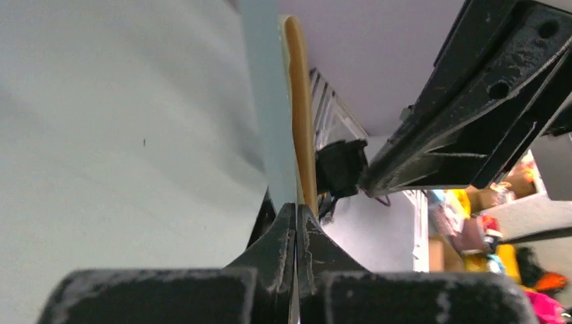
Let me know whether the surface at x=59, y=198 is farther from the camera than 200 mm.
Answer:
yes
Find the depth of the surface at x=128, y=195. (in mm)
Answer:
about 394 mm
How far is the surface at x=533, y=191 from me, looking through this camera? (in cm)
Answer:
about 349.9 cm
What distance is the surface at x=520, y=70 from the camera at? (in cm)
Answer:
about 15.9 cm
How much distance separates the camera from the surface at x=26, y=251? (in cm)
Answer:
about 31.2 cm
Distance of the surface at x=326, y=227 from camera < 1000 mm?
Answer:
yes
